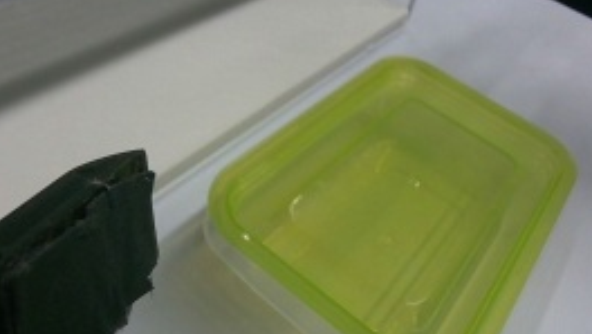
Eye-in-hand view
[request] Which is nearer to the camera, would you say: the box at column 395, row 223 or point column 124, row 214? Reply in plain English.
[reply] Point column 124, row 214 is the nearer one.
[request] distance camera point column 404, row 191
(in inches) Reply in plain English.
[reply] It's 10.0 in away.
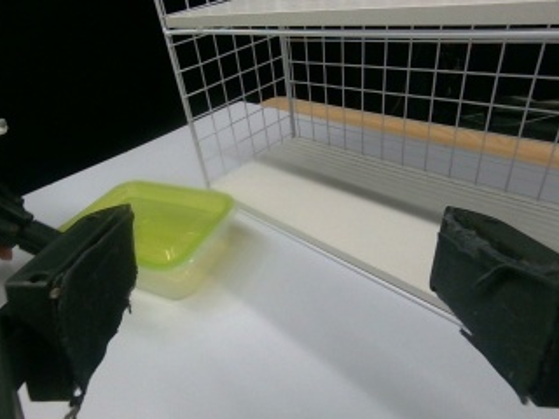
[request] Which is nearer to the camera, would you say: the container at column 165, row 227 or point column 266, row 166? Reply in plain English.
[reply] The container at column 165, row 227 is the nearer one.
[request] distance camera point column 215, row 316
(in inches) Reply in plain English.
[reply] It's 11.9 in away.
